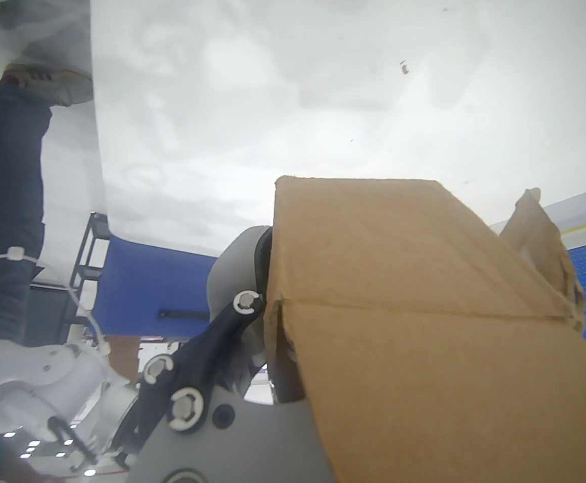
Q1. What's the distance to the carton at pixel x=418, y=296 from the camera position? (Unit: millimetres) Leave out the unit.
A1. 78

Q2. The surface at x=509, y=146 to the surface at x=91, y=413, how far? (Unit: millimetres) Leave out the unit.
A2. 552

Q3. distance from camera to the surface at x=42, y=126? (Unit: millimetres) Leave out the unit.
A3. 645

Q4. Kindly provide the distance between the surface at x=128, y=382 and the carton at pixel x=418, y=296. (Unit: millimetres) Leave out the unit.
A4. 375

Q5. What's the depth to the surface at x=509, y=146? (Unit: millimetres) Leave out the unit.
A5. 267

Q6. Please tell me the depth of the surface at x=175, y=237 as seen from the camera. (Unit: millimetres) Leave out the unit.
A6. 480

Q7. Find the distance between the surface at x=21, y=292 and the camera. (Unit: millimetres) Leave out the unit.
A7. 503

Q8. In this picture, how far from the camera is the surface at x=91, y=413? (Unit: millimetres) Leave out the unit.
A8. 236

